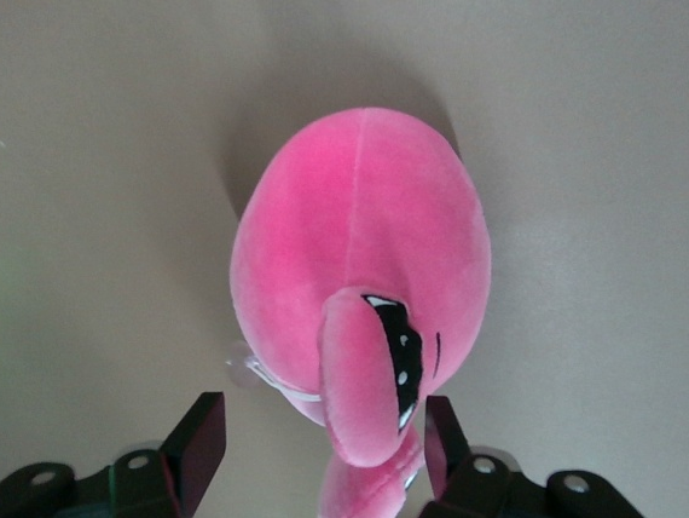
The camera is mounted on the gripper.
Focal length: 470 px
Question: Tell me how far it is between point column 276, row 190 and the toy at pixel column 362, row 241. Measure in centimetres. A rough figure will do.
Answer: 6

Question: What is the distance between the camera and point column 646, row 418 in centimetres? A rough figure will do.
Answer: 37

